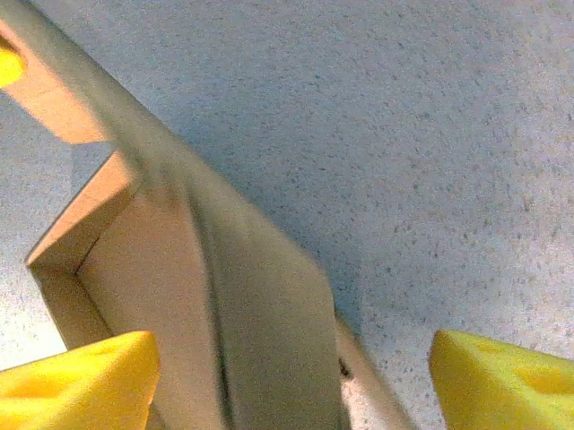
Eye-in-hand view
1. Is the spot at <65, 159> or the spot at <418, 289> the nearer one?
the spot at <418, 289>
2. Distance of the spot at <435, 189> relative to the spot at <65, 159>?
around 16.9 inches
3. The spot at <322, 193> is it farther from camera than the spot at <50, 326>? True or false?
false
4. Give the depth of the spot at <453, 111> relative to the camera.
around 10.9 inches
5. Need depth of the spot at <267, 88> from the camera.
around 13.7 inches
